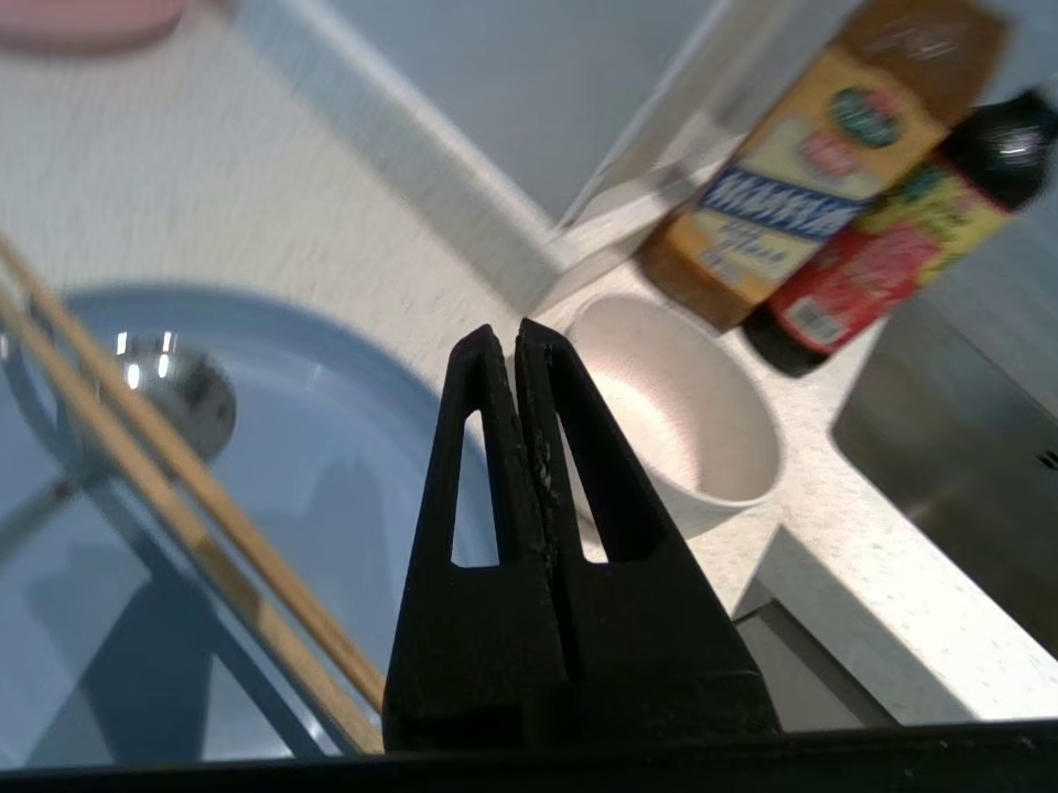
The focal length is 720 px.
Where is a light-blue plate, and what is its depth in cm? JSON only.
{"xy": [89, 667], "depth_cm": 19.3}
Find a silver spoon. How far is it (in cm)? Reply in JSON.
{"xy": [172, 376], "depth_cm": 24.6}
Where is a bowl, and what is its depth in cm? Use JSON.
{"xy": [687, 403], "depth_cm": 35.5}
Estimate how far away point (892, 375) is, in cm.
77.3
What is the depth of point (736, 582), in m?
0.333
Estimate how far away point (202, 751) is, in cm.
19.4
